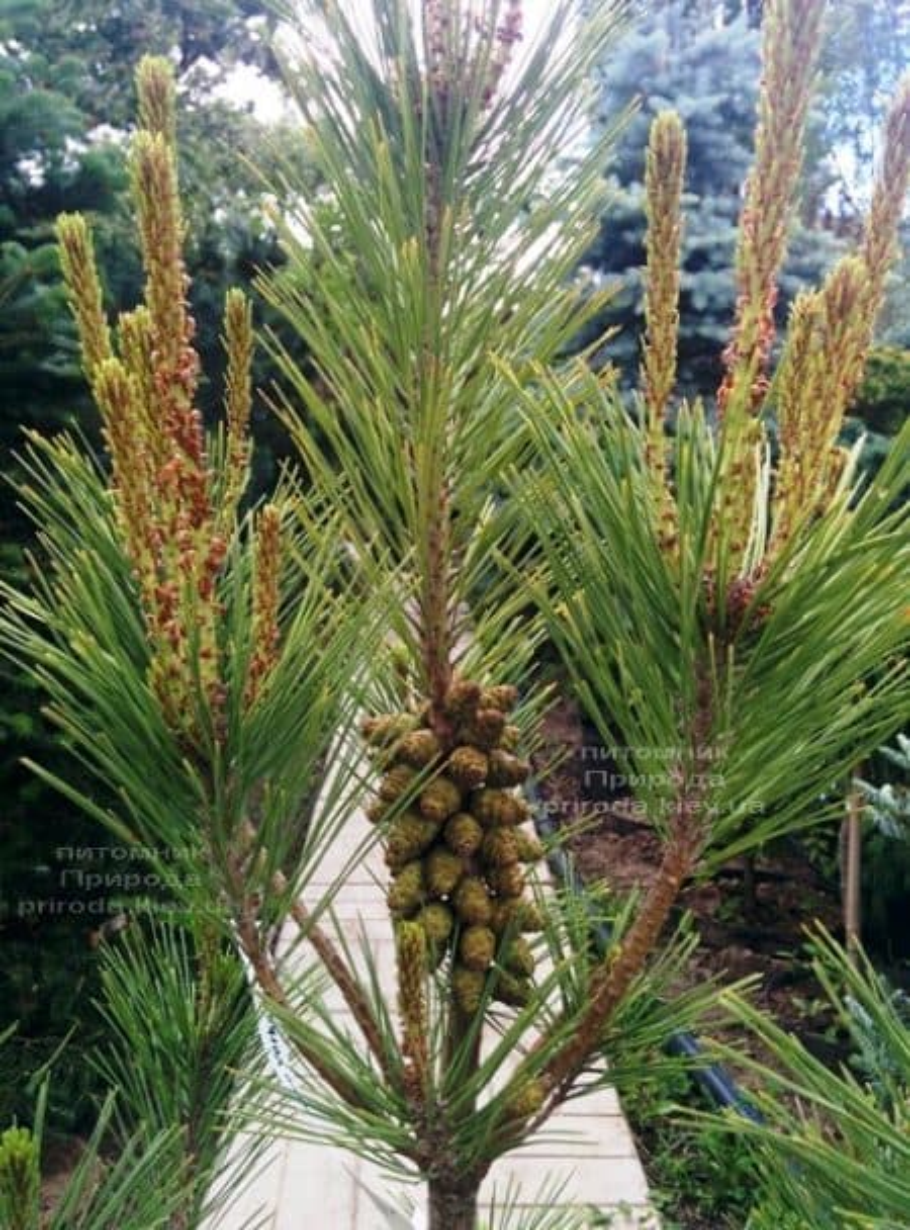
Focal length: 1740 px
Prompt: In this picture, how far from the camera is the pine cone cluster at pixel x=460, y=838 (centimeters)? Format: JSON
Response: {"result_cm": 108.7}

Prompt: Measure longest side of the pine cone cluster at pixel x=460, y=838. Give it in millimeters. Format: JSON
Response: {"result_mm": 200}

